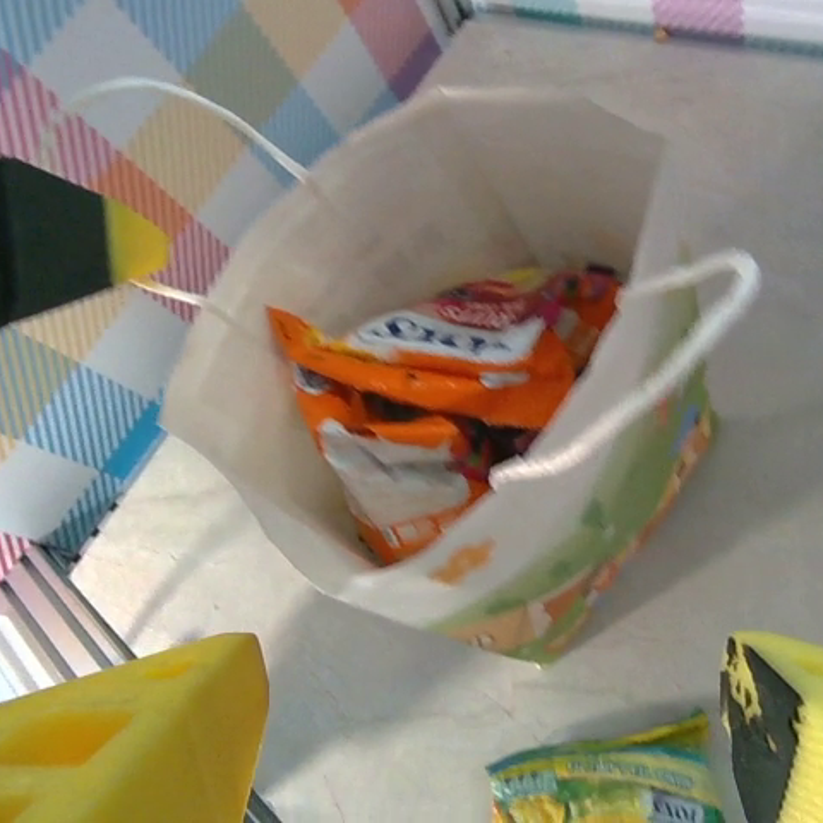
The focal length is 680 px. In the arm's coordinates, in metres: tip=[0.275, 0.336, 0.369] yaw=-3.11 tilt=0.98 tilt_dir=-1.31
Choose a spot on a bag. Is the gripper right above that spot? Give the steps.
Bag: pixel (463, 187)
Spot straight below the gripper: (691, 738)
Offset right in the picture ≈ -0.060 m
Offset up in the picture ≈ 0.252 m
Picture right, in the arm's axes = (cos(yaw), sin(yaw)) = (cos(-3.11), sin(-3.11)) = (-1.000, -0.032)
Picture up, in the arm's axes = (-sin(yaw), cos(yaw)) = (0.032, -1.000)
Move = offset right × picture right + offset up × picture up = -0.060 × (-1.000, -0.032) + 0.252 × (0.032, -1.000) = (0.068, -0.250) m
Target = tip + move = (0.275, 0.336) + (0.068, -0.250) = (0.343, 0.086) m
Distance to move = √(0.068² + (-0.250)²) = 0.259 m
Lined up (within 0.02 m)? 0.259 ≥ 0.02, so no
